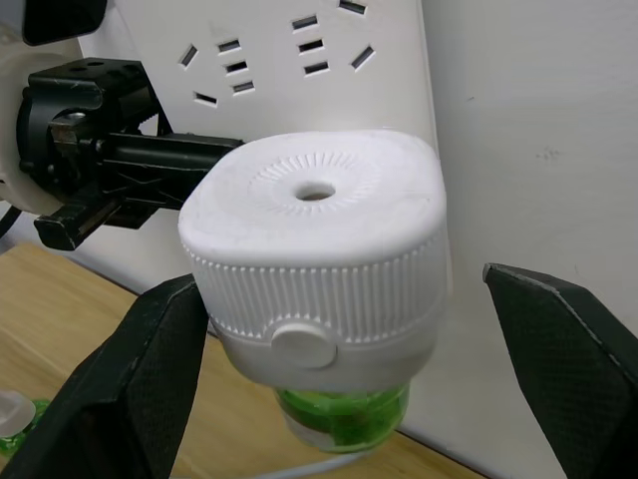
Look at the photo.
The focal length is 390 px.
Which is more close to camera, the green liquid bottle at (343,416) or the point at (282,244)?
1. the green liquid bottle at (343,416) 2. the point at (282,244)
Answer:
2
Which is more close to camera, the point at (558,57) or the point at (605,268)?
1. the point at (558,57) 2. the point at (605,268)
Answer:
1
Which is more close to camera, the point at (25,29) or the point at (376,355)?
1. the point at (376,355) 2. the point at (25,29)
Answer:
1
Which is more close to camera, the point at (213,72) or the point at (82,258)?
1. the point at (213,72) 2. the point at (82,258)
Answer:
1
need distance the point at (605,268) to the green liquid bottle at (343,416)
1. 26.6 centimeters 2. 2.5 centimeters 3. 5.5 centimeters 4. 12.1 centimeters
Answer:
4
